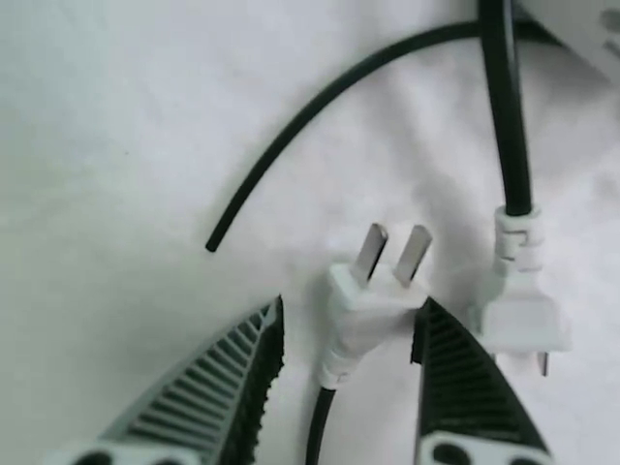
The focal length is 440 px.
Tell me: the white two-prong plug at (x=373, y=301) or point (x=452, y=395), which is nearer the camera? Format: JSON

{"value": "point (x=452, y=395)"}

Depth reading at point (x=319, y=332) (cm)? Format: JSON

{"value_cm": 12.9}

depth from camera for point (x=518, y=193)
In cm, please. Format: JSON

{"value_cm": 9.3}

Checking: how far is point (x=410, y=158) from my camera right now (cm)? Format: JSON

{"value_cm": 10.7}

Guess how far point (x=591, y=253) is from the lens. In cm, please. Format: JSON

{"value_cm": 11.2}

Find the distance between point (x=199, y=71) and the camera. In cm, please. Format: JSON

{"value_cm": 10.7}

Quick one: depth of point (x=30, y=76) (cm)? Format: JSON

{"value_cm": 11.1}

